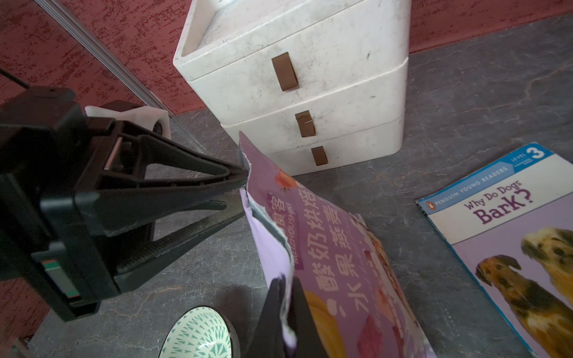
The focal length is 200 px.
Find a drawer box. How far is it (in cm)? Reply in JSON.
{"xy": [340, 61], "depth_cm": 22.8}
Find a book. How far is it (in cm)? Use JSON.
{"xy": [497, 223], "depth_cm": 23.8}
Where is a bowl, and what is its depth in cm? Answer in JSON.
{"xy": [198, 337], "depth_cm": 29.4}
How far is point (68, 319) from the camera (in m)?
0.106
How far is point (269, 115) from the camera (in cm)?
28.9
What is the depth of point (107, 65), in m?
0.668
